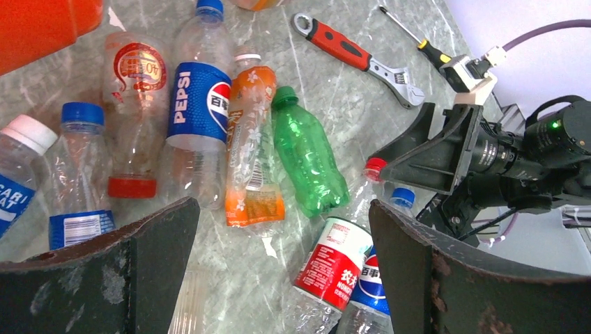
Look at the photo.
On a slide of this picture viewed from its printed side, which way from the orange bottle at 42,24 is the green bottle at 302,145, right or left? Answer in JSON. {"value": "right"}
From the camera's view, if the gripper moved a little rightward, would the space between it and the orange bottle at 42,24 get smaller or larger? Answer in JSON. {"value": "larger"}
